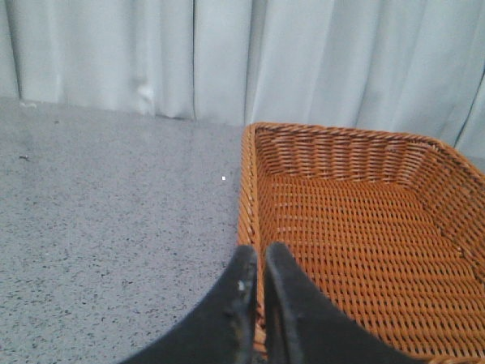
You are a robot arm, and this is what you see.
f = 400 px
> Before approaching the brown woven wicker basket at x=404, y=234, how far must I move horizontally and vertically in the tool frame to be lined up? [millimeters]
Right: 143 millimeters; down: 115 millimeters
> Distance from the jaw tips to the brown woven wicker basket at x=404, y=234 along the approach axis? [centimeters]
24.6 centimeters
